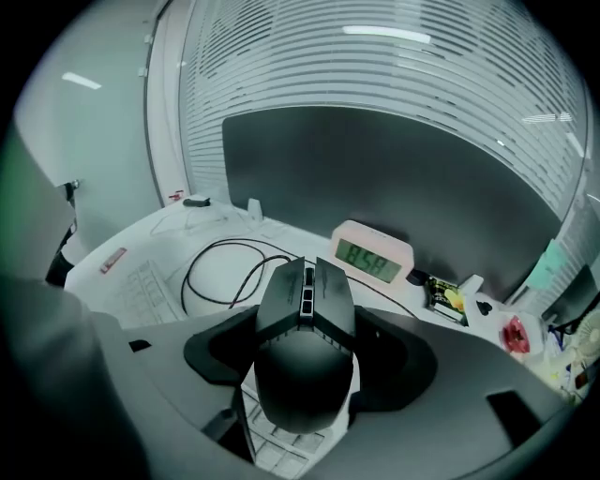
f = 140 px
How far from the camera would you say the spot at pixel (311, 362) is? approximately 2.9 inches
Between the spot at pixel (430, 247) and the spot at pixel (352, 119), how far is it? approximately 9.7 inches
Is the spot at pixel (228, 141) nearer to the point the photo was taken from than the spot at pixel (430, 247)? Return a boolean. false
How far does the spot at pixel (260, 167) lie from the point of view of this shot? approximately 11.1 inches
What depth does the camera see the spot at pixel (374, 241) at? approximately 8.0 inches
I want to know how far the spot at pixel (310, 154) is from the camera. approximately 8.7 inches
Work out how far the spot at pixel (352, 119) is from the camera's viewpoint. approximately 6.4 inches
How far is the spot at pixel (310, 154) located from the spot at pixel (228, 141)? approximately 8.8 inches
